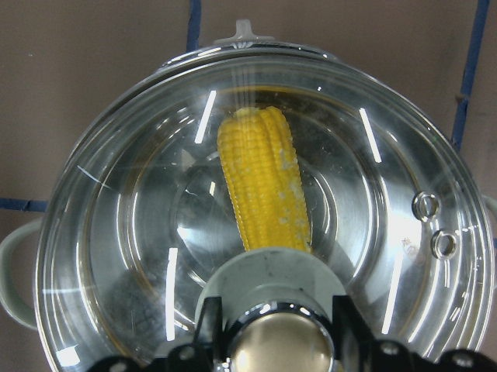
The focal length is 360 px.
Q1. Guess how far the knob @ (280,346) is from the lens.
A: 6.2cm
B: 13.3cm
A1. B

